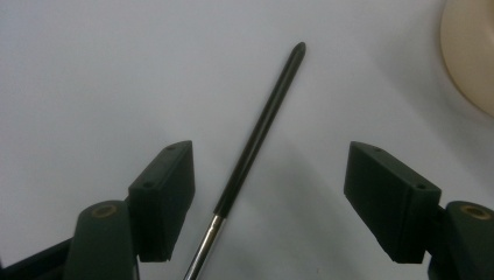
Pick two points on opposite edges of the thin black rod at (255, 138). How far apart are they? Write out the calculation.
True span ~ 10.3 cm
Edges: (219, 215), (303, 42)
Apparent span = sqrt((303 - 219)**2 + (215 - 42)**2) = 192 px
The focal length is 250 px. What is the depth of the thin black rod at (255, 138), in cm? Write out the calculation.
Depth = focal length * true span / apparent span = 250 * 10.3 / 192 = 13.4 cm
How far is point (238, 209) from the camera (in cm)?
13.2
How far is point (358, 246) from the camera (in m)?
0.131
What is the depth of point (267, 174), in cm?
13.4
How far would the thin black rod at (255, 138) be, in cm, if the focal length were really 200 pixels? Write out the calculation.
Depth = focal length * true span / apparent span = 200 * 10.3 / 192 = 10.7 cm
